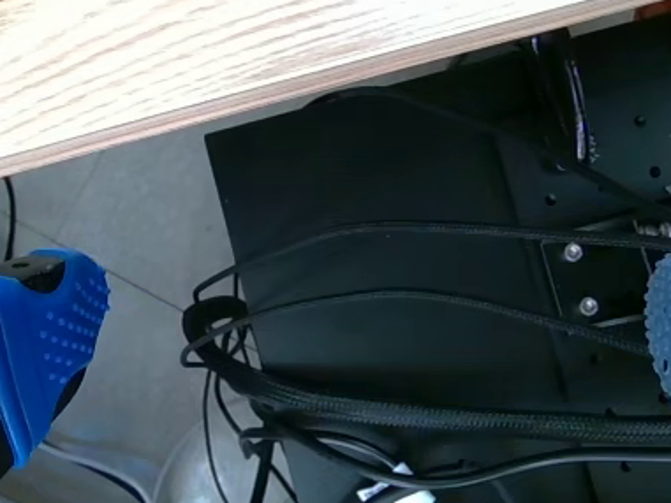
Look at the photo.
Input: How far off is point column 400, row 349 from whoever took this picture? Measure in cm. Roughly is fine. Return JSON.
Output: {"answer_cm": 39}
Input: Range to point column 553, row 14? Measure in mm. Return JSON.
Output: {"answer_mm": 167}
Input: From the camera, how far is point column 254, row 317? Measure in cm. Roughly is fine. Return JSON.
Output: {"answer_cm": 38}
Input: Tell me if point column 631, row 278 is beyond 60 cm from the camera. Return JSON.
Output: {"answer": false}
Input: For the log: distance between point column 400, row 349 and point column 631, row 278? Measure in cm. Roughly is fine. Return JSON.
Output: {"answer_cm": 13}
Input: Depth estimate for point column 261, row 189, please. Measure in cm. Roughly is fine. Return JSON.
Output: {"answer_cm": 39}
